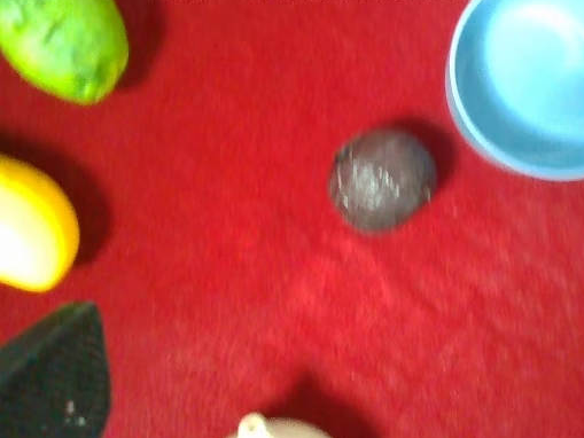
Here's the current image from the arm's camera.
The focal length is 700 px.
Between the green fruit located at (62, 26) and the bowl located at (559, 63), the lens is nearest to the green fruit.
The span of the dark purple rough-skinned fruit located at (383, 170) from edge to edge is 0.06 metres.
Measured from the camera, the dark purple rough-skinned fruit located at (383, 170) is 0.36 metres away.
